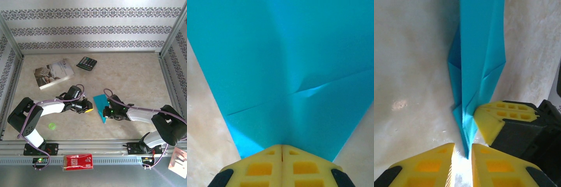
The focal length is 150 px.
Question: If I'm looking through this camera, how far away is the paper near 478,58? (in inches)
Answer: 5.8 in

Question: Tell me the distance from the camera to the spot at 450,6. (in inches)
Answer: 4.2 in

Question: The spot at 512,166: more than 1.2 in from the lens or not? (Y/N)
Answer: Y

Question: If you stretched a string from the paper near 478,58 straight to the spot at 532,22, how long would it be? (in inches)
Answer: 5.5 in

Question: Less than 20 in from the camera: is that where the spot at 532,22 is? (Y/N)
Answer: Y

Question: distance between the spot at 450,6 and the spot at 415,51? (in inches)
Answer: 1.7 in

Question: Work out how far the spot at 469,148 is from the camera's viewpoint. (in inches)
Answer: 7.6 in

